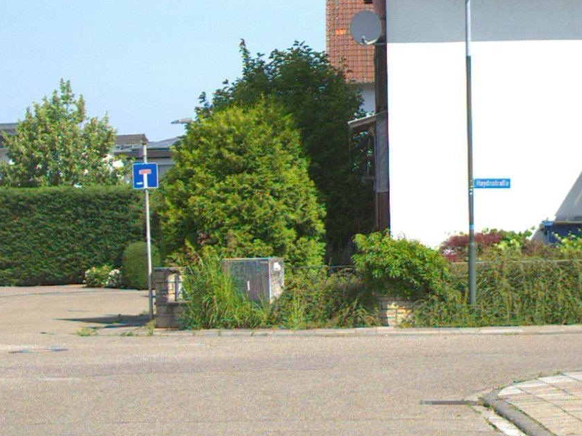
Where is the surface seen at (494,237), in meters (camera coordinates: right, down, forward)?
(3.33, 0.31, 38.60)

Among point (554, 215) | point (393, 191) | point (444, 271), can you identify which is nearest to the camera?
point (444, 271)

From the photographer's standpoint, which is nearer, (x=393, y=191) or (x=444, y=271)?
(x=444, y=271)

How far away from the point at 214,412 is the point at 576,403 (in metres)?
2.96

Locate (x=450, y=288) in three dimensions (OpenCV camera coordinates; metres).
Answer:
(2.43, 1.06, 35.82)

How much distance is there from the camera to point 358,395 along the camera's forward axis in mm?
20964

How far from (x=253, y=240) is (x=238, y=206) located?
0.71 metres

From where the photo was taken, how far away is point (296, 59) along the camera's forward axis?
166 ft

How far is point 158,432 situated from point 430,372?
6951 millimetres

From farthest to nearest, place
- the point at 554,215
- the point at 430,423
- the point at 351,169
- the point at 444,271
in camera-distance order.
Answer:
1. the point at 351,169
2. the point at 554,215
3. the point at 444,271
4. the point at 430,423

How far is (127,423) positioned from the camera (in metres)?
18.0

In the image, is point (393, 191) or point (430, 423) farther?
point (393, 191)

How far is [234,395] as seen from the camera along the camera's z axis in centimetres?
2106

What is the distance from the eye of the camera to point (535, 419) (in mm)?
18576

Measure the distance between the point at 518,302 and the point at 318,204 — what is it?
848cm

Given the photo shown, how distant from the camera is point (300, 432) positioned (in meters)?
17.3

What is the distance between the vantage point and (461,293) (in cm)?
3567

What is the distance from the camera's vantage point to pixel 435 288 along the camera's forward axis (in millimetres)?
35843

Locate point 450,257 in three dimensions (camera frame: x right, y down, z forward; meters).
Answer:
(2.41, 0.60, 35.64)

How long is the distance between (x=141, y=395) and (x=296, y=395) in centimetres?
141

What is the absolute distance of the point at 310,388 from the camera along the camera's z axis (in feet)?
72.0

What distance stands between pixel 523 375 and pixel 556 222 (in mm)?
19446

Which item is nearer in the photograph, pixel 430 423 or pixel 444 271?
pixel 430 423
